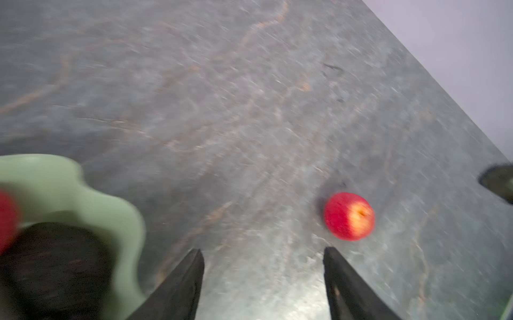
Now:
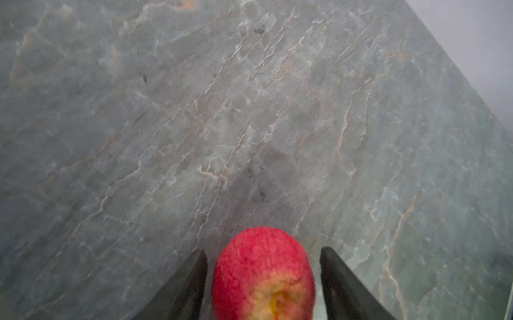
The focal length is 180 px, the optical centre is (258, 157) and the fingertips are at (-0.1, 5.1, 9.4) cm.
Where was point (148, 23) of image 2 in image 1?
[290, 97]
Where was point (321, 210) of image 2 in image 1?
[375, 198]
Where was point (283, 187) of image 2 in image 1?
[354, 182]
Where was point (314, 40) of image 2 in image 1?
[370, 105]
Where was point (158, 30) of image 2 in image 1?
[294, 100]
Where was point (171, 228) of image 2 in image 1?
[304, 189]
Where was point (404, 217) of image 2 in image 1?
[427, 215]
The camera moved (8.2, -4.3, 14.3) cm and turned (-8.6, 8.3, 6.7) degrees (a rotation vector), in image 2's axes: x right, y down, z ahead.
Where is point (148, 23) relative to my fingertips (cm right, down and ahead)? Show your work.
Match in image 1: (290, 97)
Lens distortion: small
With the camera's turn undone = (290, 97) rotated by (8.6, -8.3, -6.7) degrees = (256, 64)
Disparity in x = 256 - 148 = 108 px
Pixels from centre = 256 - 258 = -2 px
Depth = (focal length * move right - pixels from centre * move ahead) / disparity = (180 * 8.2 - (-2) * 14.3) / 108 = (1476 - (-28.6)) / 108 = 1504.6 / 108 = 13.9 cm
Right of the camera: about -8.5 cm
Down from the camera: about -9.7 cm
From the fingertips = (right, down, depth) - fingertips = (-8.5, -9.7, 13.9) - (-0.1, 5.1, 9.4) = (-8.4, -14.8, 4.5) cm
Is that point where the fingertips would close? no
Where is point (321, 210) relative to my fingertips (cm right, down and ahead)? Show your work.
Match in image 1: (375, 198)
Lens distortion: small
With the camera's turn undone = (375, 198) rotated by (8.6, -8.3, -6.7) degrees = (341, 157)
Disparity in y = 157 - 210 = -53 px
Pixels from centre = 157 - 157 = 0 px
Depth = (focal length * move down - pixels from centre * move ahead) / disparity = (180 * (-4.3) - 0 * 14.3) / (-53) = (-774 - 0) / (-53) = -774 / (-53) = 14.6 cm
Right of the camera: about 5.1 cm
Down from the camera: about 4.0 cm
From the fingertips = (right, down, depth) - fingertips = (5.1, 4.0, 14.6) - (-0.1, 5.1, 9.4) = (5.2, -1.1, 5.2) cm
Is that point where the fingertips would close? no
